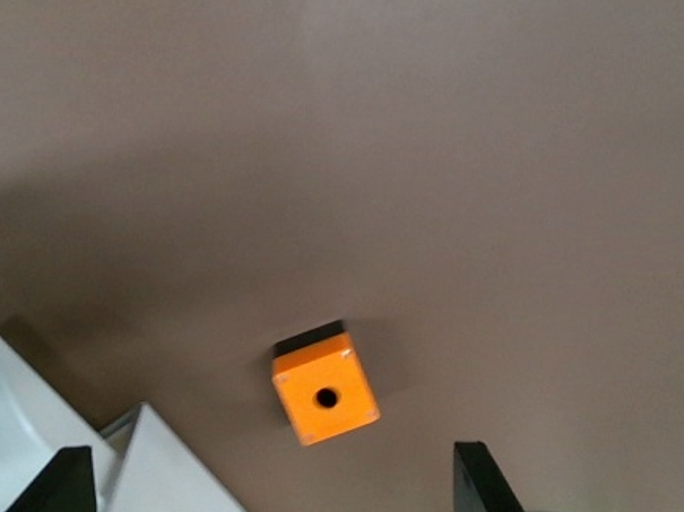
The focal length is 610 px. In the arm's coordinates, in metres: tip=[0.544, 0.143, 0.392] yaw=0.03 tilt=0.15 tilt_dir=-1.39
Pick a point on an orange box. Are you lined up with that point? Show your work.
Orange box: at (319, 377)
Going straight down, the gripper lands at: (287, 179)
Offset right in the picture ≈ 0.026 m
Offset up in the picture ≈ -0.166 m
Picture right, in the arm's axes = (cos(yaw), sin(yaw)) = (cos(0.03), sin(0.03)) = (1.000, 0.030)
Picture up, in the arm's axes = (-sin(yaw), cos(yaw)) = (-0.030, 1.000)
Move = offset right · picture right + offset up · picture up = 0.026 · (1.000, 0.030) + (-0.166) · (-0.030, 1.000) = (0.031, -0.165) m
Target = tip + move = (0.544, 0.143) + (0.031, -0.165) = (0.575, -0.022) m
Length of the move = √(0.031² + (-0.165)²) = 0.168 m
Lined up (within 0.02 m)? 0.168 ≥ 0.02, so no
